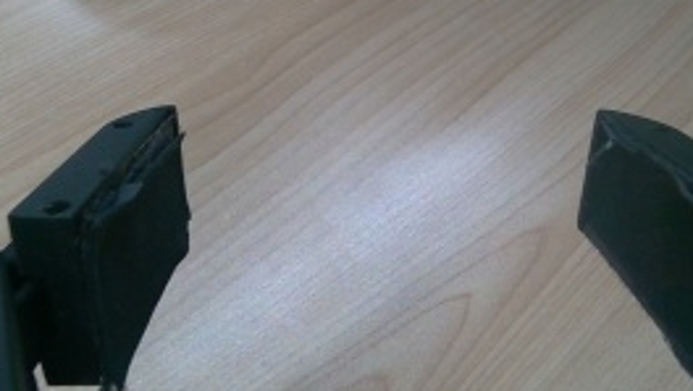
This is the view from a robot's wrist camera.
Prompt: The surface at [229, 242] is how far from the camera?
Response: It's 19.8 cm away.

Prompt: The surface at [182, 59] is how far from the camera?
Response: It's 23.5 cm away.

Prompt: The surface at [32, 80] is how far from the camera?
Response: It's 22.5 cm away.

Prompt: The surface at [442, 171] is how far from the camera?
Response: It's 21.6 cm away.

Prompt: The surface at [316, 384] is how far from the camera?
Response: It's 17.9 cm away.

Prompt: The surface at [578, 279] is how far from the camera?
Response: It's 19.9 cm away.

